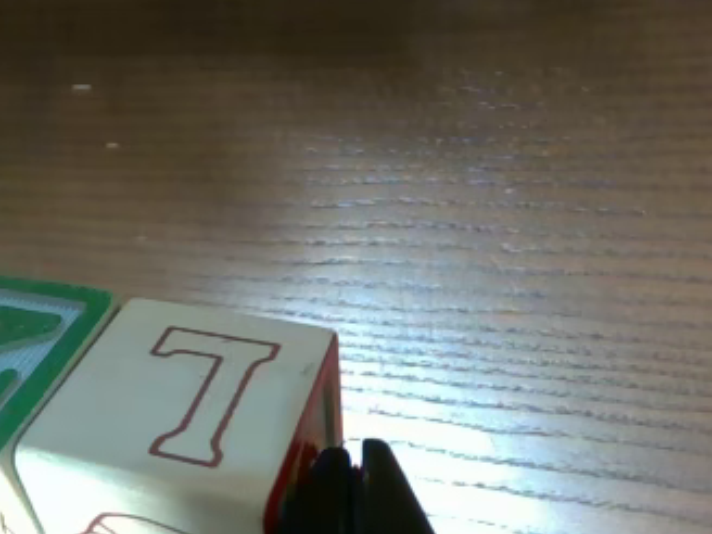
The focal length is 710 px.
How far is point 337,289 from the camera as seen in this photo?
0.613ft

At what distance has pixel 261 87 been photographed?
0.178 metres

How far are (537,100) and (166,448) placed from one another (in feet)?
0.408

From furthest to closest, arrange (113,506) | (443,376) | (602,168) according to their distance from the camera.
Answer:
1. (443,376)
2. (602,168)
3. (113,506)

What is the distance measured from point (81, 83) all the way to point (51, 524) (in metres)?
0.139

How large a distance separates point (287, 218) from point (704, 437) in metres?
0.117

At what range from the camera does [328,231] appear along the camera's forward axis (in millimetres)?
183

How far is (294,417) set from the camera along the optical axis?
8.0cm

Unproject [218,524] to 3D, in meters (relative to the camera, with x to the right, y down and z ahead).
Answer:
(-0.015, 0.027, 0.074)

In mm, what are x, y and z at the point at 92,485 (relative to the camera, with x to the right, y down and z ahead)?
(-28, 23, 75)

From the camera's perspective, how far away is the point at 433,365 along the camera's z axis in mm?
186

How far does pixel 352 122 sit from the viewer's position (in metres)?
0.176

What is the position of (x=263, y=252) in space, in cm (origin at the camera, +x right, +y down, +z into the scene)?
(-2.5, -0.4, 18.9)

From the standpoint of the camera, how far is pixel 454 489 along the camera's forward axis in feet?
0.634

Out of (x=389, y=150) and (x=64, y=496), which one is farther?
(x=389, y=150)

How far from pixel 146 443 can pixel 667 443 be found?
5.72 inches

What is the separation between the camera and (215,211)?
189 mm

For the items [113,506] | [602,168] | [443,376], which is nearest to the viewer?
[113,506]

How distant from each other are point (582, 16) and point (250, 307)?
0.110 meters

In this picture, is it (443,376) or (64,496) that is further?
(443,376)

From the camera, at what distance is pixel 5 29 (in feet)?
0.621

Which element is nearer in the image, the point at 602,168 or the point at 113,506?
the point at 113,506
